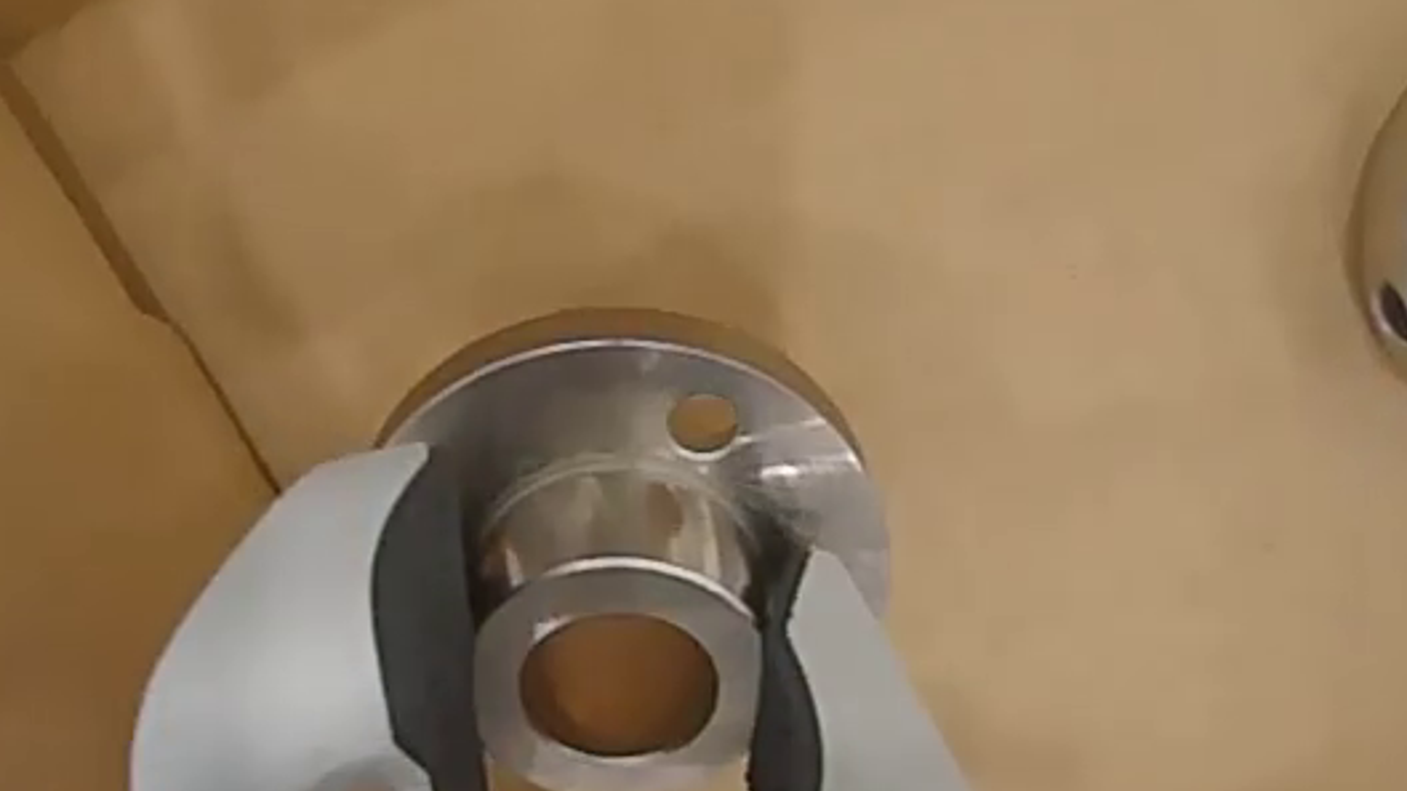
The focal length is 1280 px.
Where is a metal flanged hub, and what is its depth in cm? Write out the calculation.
Position in the image: (638, 467)
Edges: (583, 319), (727, 762)
Apparent size = sqrt((727 - 583)^2 + (762 - 319)^2) = 466 px
Physical size ≈ 4.7 cm
Depth = focal length * physical size / apparent size = 1280 * 4.7 / 466 = 12.9 cm
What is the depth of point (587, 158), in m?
0.14
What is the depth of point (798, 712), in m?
0.11
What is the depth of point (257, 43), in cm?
14.4
